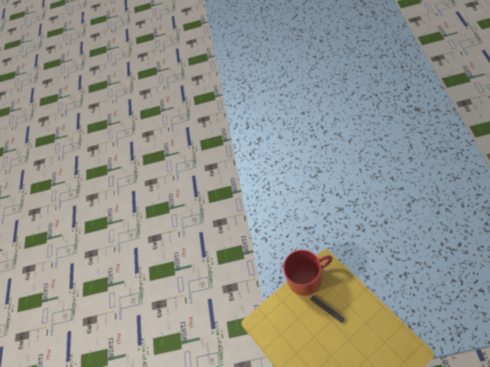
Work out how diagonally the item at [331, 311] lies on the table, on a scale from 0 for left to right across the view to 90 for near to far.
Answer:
40 degrees
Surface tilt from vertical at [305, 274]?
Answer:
90 degrees
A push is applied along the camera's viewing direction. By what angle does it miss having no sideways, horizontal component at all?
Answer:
32 degrees
